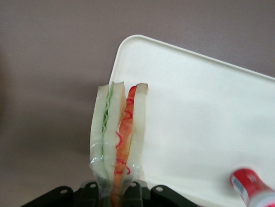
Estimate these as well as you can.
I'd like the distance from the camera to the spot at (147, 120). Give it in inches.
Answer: 12
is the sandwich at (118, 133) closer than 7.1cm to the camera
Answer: nope
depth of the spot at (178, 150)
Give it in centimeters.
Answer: 32
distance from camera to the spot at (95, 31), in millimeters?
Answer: 293
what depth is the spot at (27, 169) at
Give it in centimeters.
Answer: 36
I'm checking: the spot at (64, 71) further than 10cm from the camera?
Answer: yep
